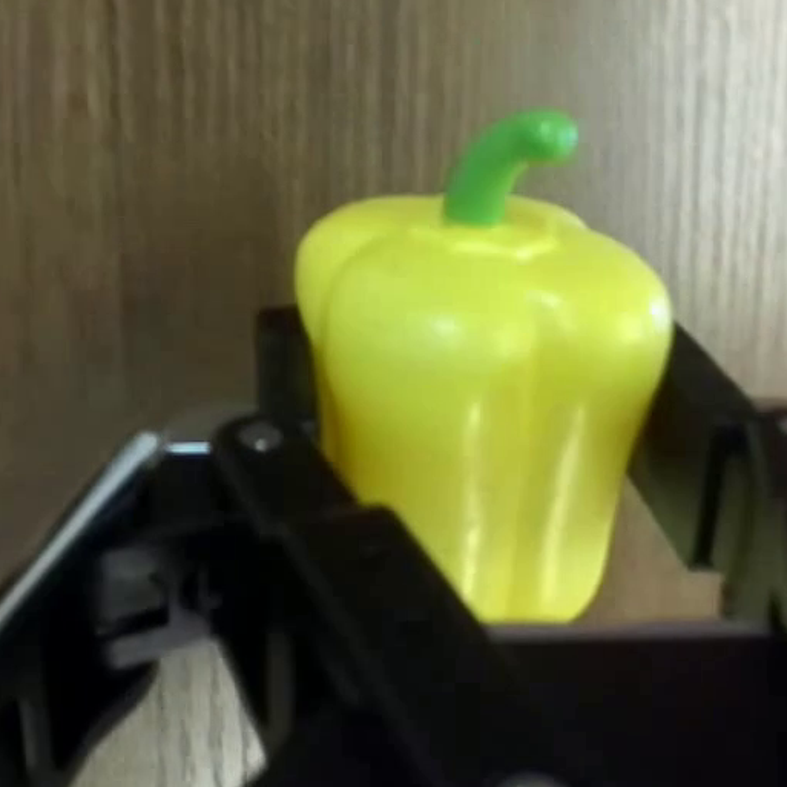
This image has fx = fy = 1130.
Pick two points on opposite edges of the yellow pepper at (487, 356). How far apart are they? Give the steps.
True size: about 6.1 cm
Endpoints: (402, 197), (603, 570)
Size in pixels = sqrt((603 - 402)^2 + (570 - 197)^2) = 424 px
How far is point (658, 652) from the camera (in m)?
0.093
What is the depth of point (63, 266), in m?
0.179
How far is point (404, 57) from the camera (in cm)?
19.0
